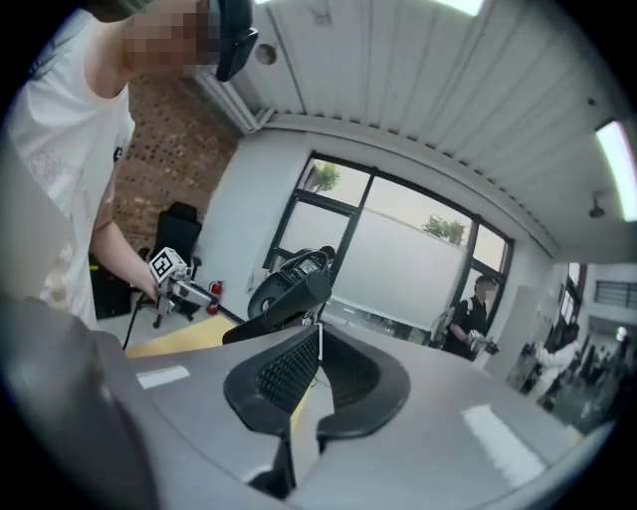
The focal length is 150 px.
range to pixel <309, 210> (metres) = 1.97
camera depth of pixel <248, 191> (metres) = 1.83
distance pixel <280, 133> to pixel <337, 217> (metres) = 1.51
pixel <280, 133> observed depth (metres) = 1.80
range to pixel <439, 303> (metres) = 1.67
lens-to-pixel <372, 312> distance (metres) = 1.82
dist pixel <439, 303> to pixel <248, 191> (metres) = 3.00
